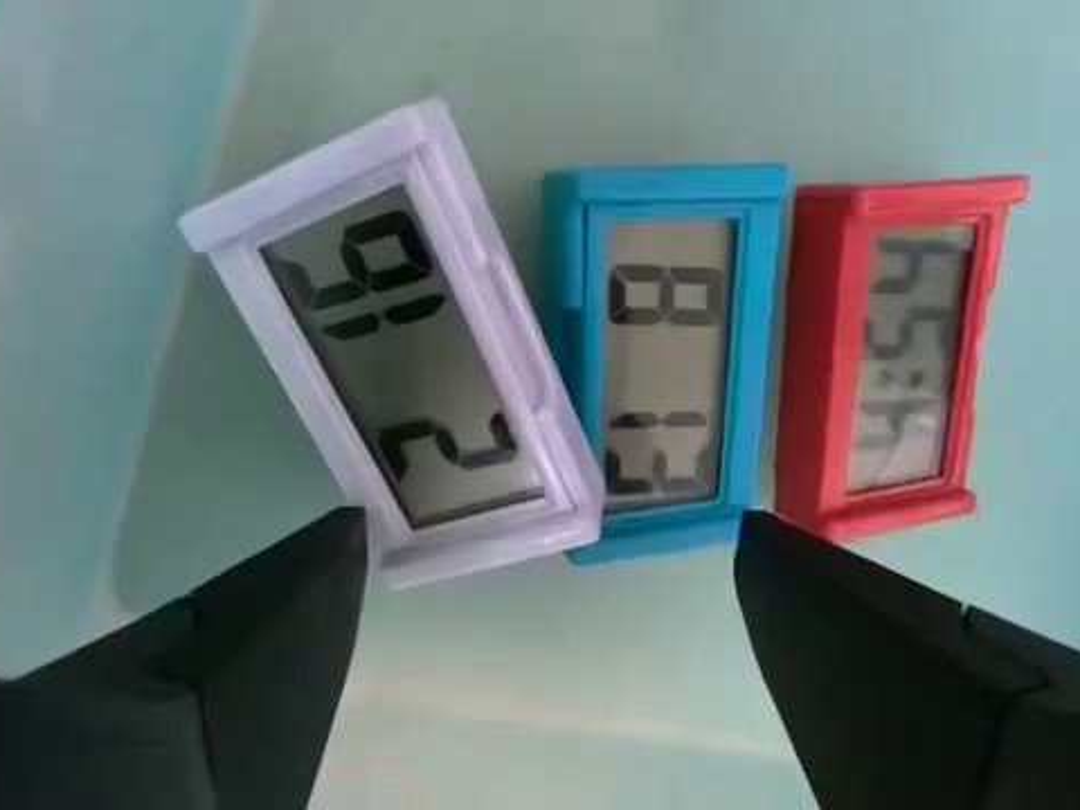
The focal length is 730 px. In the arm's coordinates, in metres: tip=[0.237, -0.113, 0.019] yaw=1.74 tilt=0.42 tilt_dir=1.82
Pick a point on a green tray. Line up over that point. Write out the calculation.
Green tray: at (23, 451)
Spot straight below the gripper: (546, 539)
Error right in the image ≈ -0.070 m
Error up in the image ≈ 0.014 m
Image right, in the arm's axes = (cos(yaw), sin(yaw)) = (cos(1.74), sin(1.74)) = (-0.168, 0.986)
Image up, in the arm's axes = (-sin(yaw), cos(yaw)) = (-0.986, -0.168)
Move = error right · image right + error up · image up = -0.070 · (-0.168, 0.986) + 0.014 · (-0.986, -0.168) = (-0.002, -0.071) m
Goal = tip + move = (0.237, -0.113) + (-0.002, -0.071) = (0.235, -0.184) m
Distance to move = √((-0.002)² + (-0.071)²) = 0.071 m
Lined up before the move (within 0.02 m)? 0.071 ≥ 0.02, so no
